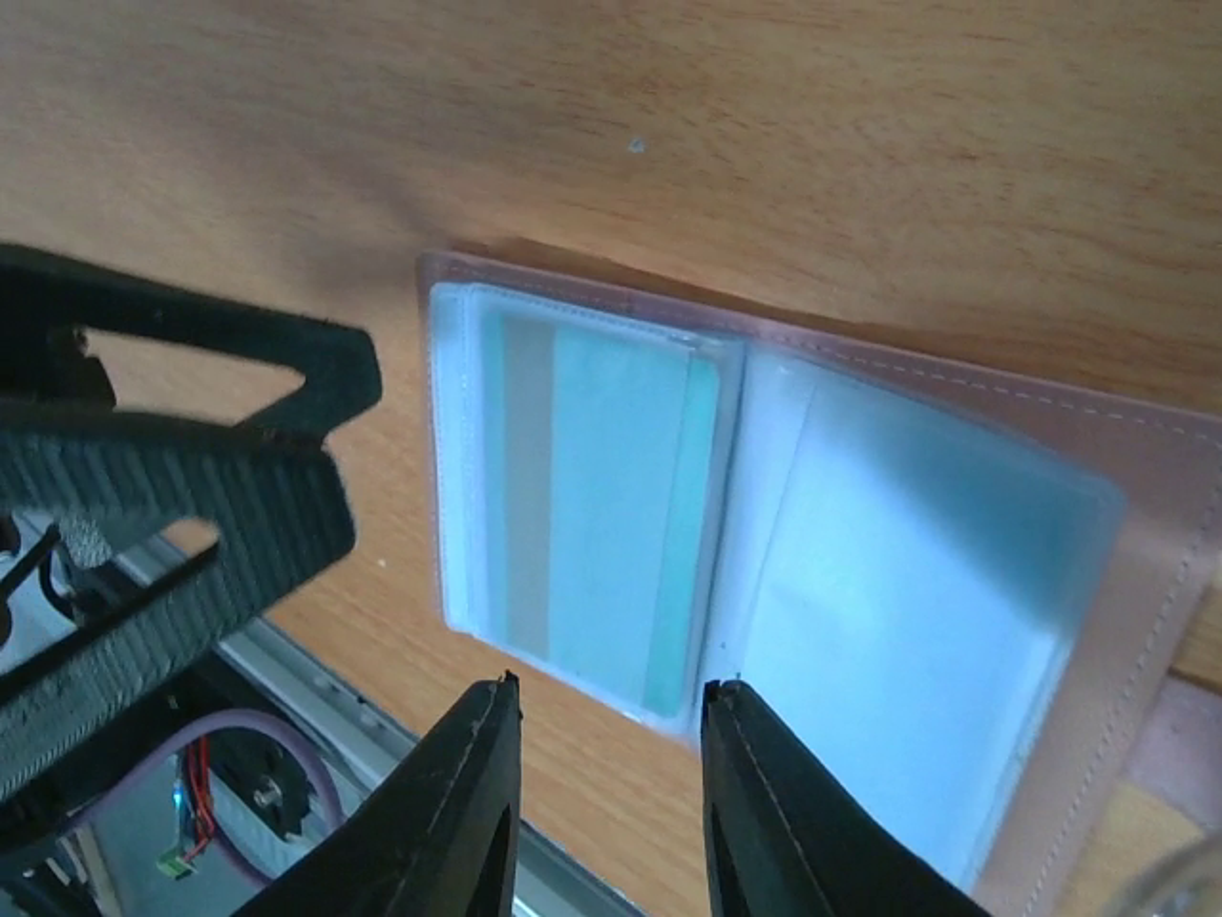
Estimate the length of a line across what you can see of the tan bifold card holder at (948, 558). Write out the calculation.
Real size ≈ 14.9 cm
Edge pixels: (440, 518), (1160, 679)
Apparent size = √((1160 - 440)² + (679 - 518)²) = 738 px
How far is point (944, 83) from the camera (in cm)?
10.7
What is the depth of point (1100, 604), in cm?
11.6
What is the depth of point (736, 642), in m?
0.150
